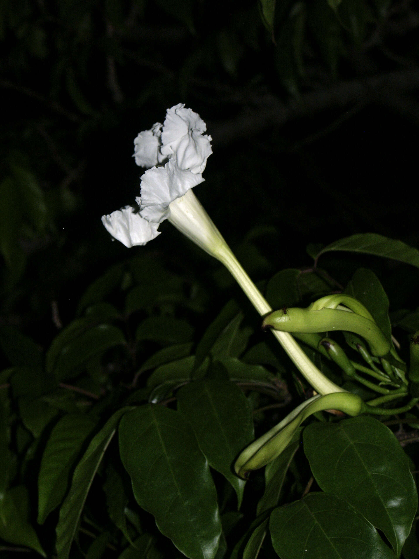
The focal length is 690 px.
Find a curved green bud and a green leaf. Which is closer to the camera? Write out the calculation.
Curved green bud: pixel (289, 428), depth ≈ 32.5 cm
Green leaf: pixel (218, 423), depth ≈ 36.6 cm
Comparison: 32.5 < 36.6
Answer: curved green bud
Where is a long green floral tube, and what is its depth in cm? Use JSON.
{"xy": [187, 214], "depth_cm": 35.0}
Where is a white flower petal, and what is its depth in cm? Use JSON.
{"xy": [185, 138], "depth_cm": 34.8}
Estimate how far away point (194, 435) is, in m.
0.361
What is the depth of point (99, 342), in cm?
51.9
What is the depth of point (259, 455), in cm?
33.0
